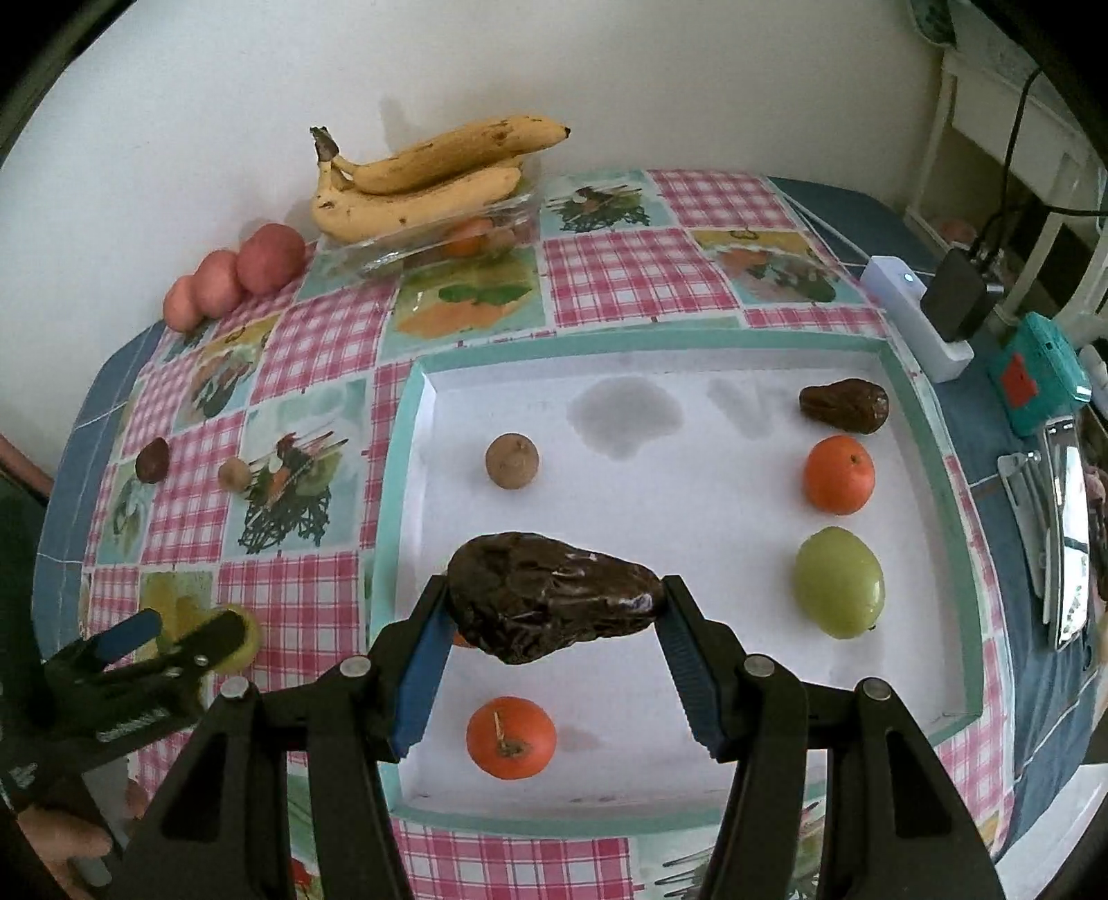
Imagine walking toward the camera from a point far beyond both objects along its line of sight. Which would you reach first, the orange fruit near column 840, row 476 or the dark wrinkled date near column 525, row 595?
the orange fruit
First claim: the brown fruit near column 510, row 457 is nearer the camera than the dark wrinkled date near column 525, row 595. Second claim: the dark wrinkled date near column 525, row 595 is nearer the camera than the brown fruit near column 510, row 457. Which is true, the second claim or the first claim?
the second claim
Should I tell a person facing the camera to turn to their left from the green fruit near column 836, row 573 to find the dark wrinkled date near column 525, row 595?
no
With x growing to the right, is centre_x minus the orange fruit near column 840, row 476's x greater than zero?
no
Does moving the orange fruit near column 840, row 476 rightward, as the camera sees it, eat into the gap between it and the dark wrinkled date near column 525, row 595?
no
